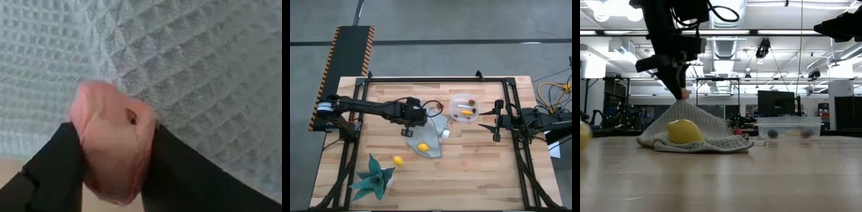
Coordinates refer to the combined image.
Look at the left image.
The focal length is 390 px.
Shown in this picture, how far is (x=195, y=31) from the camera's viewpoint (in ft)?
0.463

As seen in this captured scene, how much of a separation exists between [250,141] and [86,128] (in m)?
0.082

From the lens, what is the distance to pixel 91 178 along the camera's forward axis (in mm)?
96

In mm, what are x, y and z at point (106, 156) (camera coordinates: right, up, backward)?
(-9, -12, -93)

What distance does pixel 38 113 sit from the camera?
22.2 centimetres

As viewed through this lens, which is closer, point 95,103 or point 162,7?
point 95,103

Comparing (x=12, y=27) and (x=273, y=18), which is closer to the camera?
(x=273, y=18)

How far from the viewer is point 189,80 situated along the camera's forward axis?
5.53 inches

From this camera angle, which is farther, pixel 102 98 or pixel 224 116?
pixel 224 116

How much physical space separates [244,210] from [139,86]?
0.076 m

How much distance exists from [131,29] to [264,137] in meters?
0.067

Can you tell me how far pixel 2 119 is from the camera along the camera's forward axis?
0.224 m

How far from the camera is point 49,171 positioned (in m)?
0.075

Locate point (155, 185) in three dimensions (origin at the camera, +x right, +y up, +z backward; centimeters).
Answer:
(0.3, -1.8, -9.2)

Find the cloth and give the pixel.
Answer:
[249,10]

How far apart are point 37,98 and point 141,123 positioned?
140 millimetres

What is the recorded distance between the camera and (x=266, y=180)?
160 mm

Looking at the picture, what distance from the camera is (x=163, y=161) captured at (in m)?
0.085
